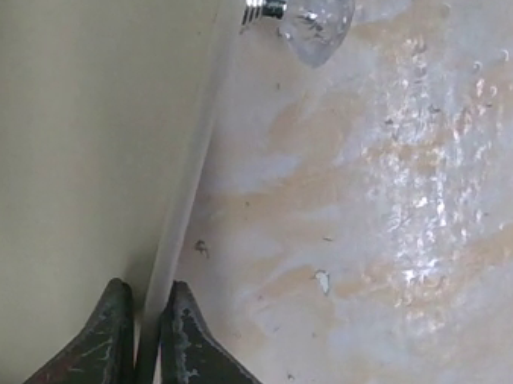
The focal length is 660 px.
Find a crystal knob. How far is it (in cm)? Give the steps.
Location: (313, 5)
Edge pixels: (243, 17), (352, 17)
Size in pixels = 352 − 243 = 109 px
Physical size ≈ 2.3 cm
Distance from the camera = focal length × physical size ÷ size in pixels = 660 × 2.3 ÷ 109 = 13.9 cm
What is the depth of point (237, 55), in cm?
14.4
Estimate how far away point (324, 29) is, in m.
0.141
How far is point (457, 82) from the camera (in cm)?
14.2
